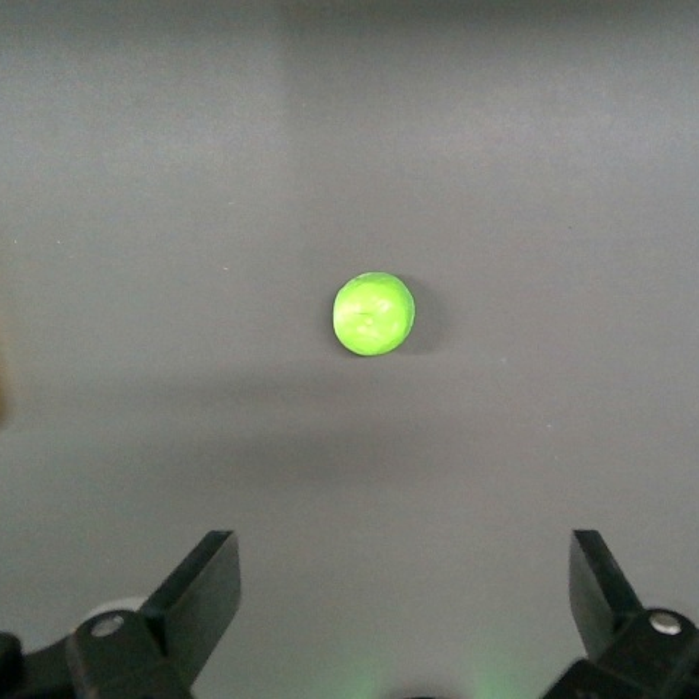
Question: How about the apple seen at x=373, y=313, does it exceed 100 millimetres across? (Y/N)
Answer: N

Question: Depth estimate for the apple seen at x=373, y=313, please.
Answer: 495 millimetres

